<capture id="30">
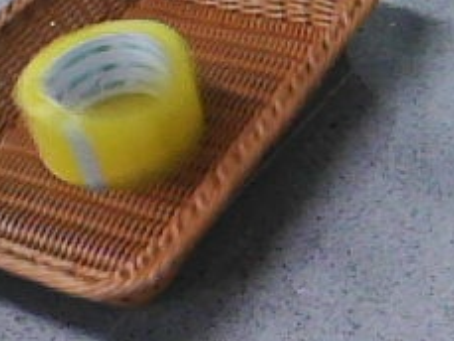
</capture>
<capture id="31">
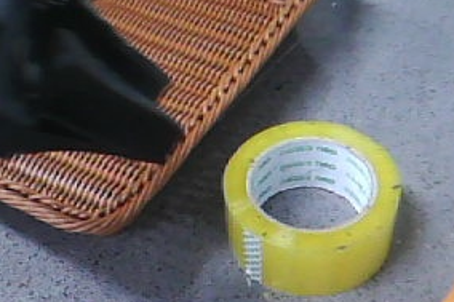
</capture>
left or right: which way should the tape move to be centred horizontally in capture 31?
Left
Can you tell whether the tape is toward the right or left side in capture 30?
Left
